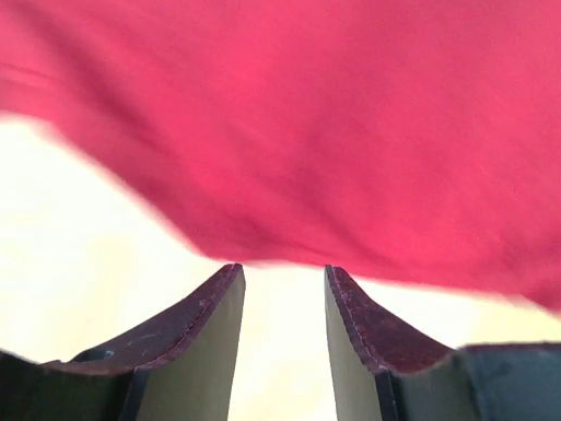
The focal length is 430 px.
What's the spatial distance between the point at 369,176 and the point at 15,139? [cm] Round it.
19cm
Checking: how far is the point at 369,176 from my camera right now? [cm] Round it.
21cm
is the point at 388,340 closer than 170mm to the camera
yes
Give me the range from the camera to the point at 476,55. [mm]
182mm
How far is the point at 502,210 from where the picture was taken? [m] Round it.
0.21m
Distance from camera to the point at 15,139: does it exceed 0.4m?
no
